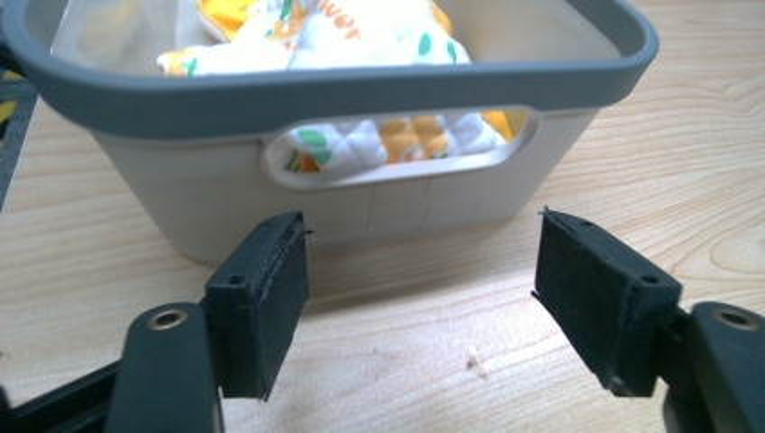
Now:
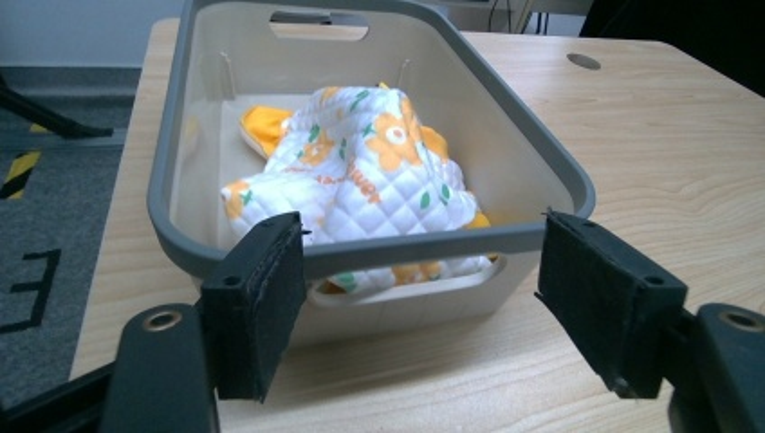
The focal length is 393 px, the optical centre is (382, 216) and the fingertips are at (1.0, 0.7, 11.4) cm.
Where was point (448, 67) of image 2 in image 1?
out of view
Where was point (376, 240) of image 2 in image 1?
[350, 72]
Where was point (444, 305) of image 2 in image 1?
[452, 199]
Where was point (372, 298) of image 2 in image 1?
[357, 178]
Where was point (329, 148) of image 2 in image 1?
[303, 20]
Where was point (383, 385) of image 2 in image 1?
[378, 300]
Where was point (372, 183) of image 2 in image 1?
[350, 13]
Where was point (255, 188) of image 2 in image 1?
[201, 55]
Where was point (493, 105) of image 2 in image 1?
out of view
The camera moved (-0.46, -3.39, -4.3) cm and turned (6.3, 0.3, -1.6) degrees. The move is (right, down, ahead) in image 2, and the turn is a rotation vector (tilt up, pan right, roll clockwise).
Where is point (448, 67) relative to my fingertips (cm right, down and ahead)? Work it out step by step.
Same point in image 1: out of view, so can't triangulate
Estimated depth ≈ 31.0 cm
Right of the camera = (x − centre x) × depth / focal length = (448 − 382) × 31.0 / 393 = 5.2 cm
Down from the camera = (y − centre y) × depth / focal length = (67 − 216) × 31.0 / 393 = -11.8 cm
Offset = (right, down, depth) − fingertips = (5.2, -11.8, 31.0) − (1.0, 0.7, 11.4) = (4.2, -12.5, 19.6) cm
Between the fingers? no
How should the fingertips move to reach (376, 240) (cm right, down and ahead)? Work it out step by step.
Same point in image 1: (350, 72)
Lens distortion: small
With the camera's turn undone = (350, 72) rotated by (-6.3, -0.3, 1.6) degrees = (352, 118)
Disparity in y = 118 − 240 = -122 px
Pixels from centre = 118 − 216 = -98 px
Depth = (focal length × move down − pixels from centre × move ahead) / disparity = (393 × (-3.39) − (-98) × (-4.3)) / (-122) = (-1332.27 − 421.4) / (-122) = -1753.67 / (-122) = 14.4 cm
Right of the camera = (x − centre x) × depth / focal length = (376 − 382) × 14.4 / 393 = -0.2 cm
Down from the camera = (y − centre y) × depth / focal length = (240 − 216) × 14.4 / 393 = 0.9 cm
Offset = (right, down, depth) − fingertips = (-0.2, 0.9, 14.4) − (1.0, 0.7, 11.4) = (-1.2, 0.2, 3.0) cm
Between the fingers? no
